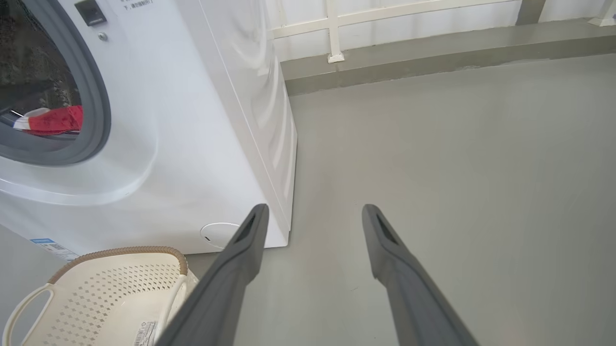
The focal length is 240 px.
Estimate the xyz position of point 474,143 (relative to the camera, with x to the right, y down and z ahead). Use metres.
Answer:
(0.488, -0.140, 0.680)

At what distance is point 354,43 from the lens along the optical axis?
115.4 centimetres

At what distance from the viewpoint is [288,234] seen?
1.745 ft

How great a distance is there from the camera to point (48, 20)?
22.8 cm

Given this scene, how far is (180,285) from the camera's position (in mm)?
365

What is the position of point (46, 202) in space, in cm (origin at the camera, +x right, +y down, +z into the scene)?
(-48.1, 2.1, 41.7)

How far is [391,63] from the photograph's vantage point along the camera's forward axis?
3.242 ft

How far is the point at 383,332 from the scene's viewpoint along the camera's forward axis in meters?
0.41

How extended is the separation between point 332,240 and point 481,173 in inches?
16.69

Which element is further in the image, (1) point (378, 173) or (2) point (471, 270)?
(1) point (378, 173)

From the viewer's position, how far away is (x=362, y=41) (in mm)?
1149

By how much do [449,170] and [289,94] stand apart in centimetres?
76.8

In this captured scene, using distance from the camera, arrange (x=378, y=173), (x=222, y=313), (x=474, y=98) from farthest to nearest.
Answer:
(x=474, y=98)
(x=378, y=173)
(x=222, y=313)

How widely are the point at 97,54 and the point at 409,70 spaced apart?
1.07m

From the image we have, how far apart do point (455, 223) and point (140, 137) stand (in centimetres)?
61.5

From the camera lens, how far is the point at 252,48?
1.369 ft

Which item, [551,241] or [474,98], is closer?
[551,241]

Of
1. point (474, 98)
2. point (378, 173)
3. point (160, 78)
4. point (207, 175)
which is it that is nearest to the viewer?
point (160, 78)

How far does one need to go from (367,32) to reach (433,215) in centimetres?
100.3

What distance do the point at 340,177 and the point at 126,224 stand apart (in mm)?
515

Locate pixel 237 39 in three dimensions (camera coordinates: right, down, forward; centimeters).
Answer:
(-10.2, -22.5, 34.7)

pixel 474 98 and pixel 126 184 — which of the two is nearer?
pixel 126 184

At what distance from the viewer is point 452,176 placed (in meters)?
0.61
